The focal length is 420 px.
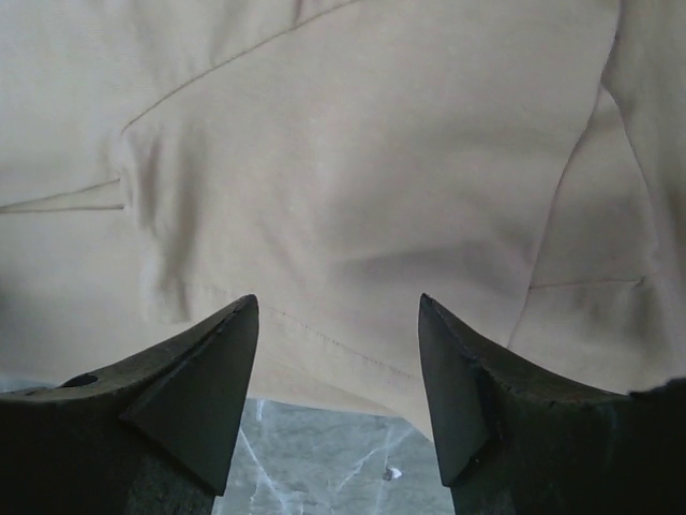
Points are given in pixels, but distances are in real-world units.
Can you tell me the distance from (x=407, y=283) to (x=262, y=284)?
7.4 centimetres

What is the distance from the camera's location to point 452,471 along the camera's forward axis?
9.6cm

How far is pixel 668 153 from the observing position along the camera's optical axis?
0.138 m

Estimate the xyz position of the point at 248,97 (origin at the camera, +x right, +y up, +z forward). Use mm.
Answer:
(-44, 67, 179)

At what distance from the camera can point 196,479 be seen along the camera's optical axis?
91mm

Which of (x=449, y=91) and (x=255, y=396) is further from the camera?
(x=255, y=396)

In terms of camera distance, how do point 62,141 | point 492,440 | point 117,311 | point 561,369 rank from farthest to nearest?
point 117,311 → point 62,141 → point 561,369 → point 492,440

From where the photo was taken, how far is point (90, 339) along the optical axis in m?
0.272

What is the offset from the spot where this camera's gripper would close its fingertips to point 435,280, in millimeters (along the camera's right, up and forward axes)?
(41, 8, 31)

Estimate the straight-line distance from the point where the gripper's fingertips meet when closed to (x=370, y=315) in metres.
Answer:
0.051

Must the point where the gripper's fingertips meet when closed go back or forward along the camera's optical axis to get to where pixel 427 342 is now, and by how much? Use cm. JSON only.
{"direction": "back", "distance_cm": 2.0}

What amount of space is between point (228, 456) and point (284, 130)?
126 mm

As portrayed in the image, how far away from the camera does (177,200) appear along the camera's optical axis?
0.210 meters

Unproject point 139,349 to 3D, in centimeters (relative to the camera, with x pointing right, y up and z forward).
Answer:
(-13.1, -5.8, 25.8)

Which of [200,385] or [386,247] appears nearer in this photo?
[200,385]

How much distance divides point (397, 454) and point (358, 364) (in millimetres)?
56

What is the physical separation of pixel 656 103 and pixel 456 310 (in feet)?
0.334

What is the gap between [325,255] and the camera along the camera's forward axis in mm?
194

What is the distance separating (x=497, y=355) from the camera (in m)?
0.091

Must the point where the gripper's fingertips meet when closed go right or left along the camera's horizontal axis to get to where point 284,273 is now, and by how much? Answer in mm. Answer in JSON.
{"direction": "left", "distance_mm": 27}

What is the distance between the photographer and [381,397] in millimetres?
211

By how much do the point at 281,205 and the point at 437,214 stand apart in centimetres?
7.0

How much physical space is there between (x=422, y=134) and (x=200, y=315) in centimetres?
15.1

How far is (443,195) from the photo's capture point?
0.547 ft

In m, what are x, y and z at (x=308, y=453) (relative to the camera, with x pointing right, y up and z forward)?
(-0.025, -0.115, 0.243)

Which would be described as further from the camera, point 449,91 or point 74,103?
point 74,103

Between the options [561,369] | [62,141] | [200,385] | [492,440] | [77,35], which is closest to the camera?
[492,440]
